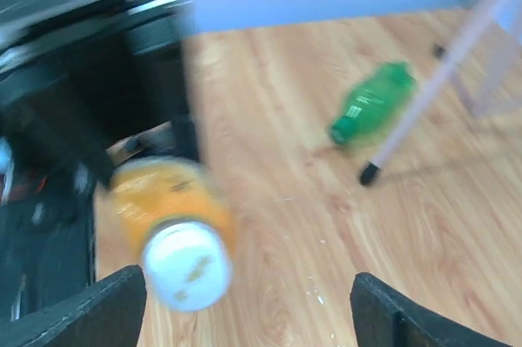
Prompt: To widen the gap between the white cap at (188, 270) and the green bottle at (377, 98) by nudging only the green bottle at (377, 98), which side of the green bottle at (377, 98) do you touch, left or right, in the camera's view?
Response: left

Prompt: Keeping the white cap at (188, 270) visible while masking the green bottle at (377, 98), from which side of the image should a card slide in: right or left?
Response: right

